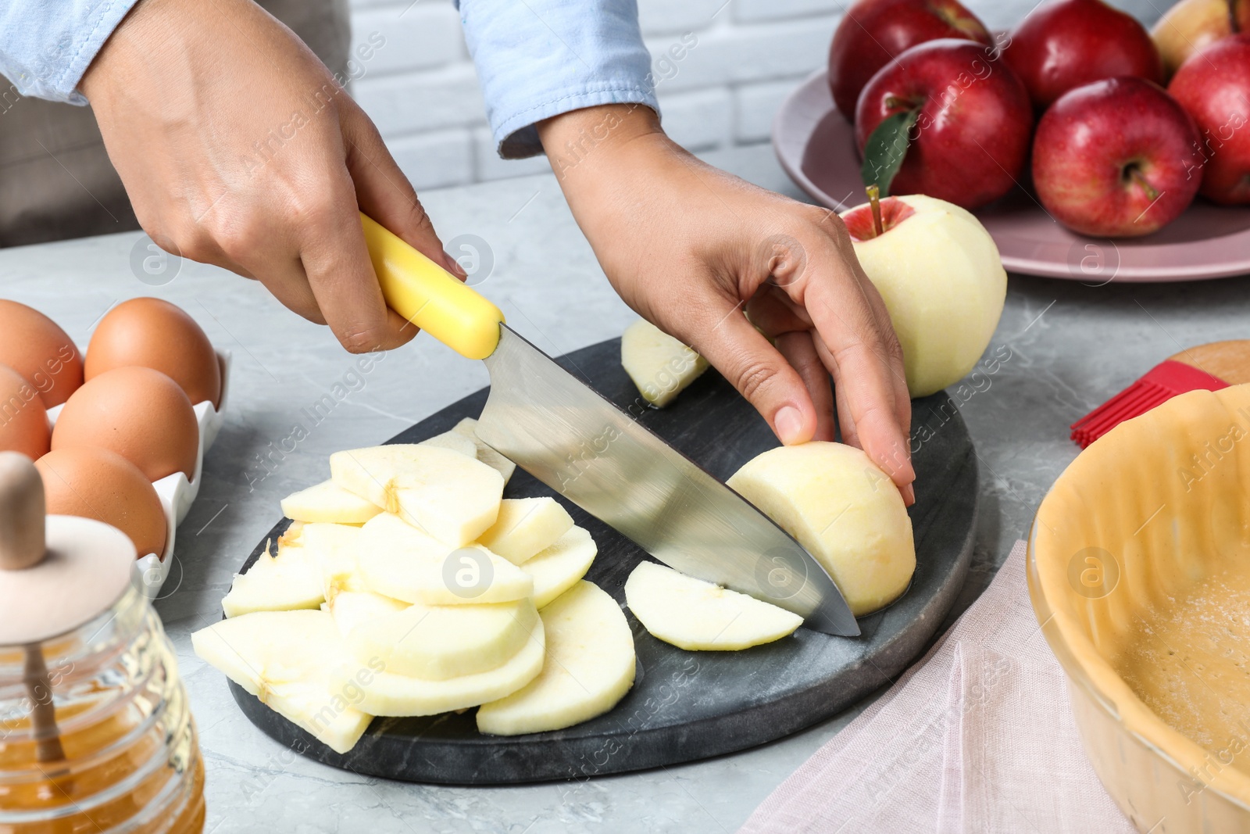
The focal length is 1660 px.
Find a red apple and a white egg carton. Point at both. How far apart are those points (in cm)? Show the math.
Red apple: at (951, 120), depth ≈ 87.4 cm
White egg carton: at (178, 485), depth ≈ 66.8 cm
Offset in the image plane ≈ 39.8 cm
Depth offset = 87.4 - 66.8 = 20.6 cm
Total distance = sqrt(offset in the image plane^2 + depth offset^2) = sqrt(39.8^2 + 20.6^2) = 44.8 cm
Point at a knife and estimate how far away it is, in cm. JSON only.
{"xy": [608, 450], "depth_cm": 65.4}
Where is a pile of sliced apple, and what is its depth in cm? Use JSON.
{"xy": [424, 600], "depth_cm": 58.7}
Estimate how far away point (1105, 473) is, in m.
0.55
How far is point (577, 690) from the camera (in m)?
0.58
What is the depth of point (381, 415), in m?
0.80
